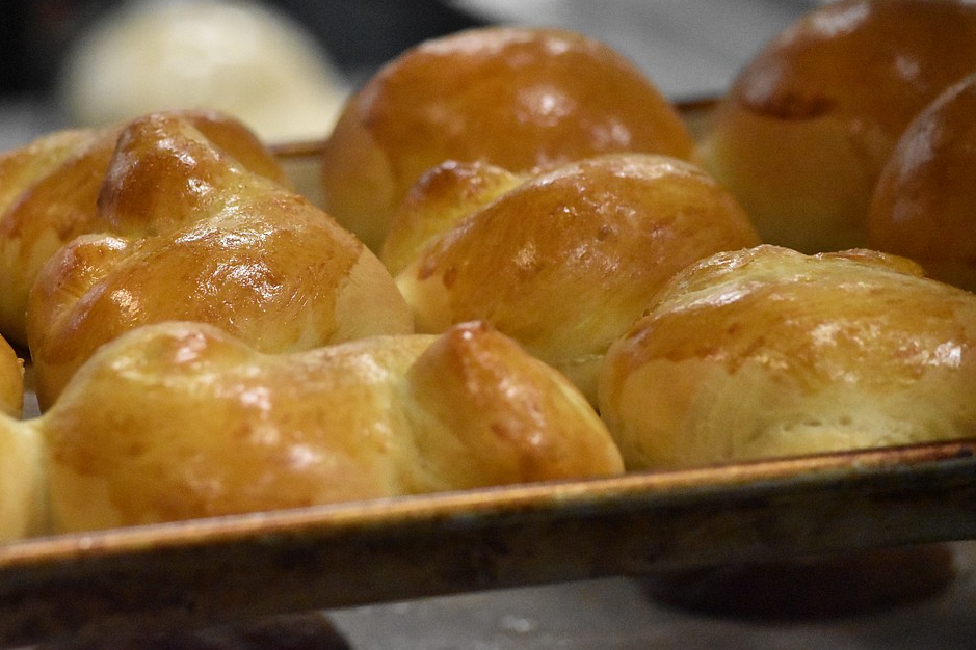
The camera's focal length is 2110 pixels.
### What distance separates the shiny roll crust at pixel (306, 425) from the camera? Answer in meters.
0.372 meters

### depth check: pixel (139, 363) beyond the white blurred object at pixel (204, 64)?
No

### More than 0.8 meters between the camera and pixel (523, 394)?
No

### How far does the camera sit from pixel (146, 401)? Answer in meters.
0.372 meters

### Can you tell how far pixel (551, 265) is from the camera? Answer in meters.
0.416 meters

